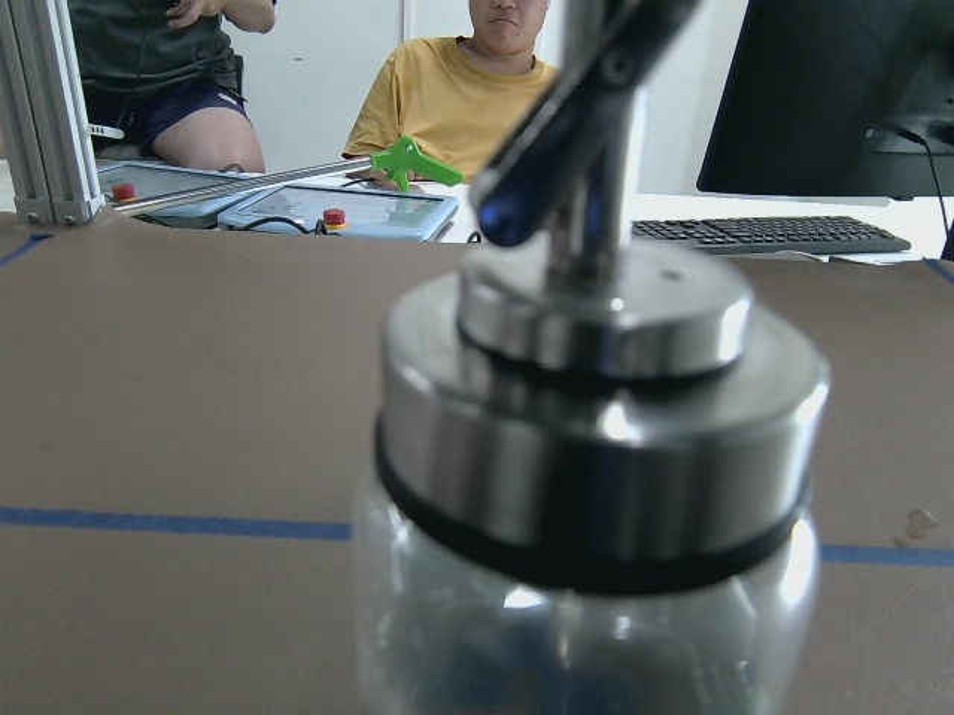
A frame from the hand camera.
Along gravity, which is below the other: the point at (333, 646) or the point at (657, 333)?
the point at (333, 646)
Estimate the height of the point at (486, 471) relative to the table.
160 mm
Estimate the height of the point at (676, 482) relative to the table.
162 mm
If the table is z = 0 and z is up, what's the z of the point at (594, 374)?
169 mm
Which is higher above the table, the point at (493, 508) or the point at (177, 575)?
the point at (493, 508)
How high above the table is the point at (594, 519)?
158 mm
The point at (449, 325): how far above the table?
168 mm
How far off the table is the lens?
201 mm
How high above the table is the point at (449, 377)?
167 mm
